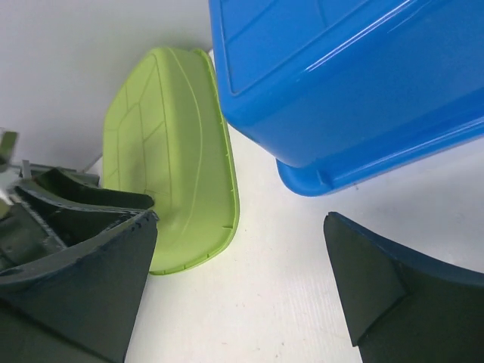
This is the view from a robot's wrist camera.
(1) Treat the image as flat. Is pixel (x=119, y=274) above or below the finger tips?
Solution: below
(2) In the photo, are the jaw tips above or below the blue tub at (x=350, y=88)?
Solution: below
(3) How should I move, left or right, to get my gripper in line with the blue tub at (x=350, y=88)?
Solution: right
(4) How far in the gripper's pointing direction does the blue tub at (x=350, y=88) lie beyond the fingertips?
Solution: around 7.6 centimeters
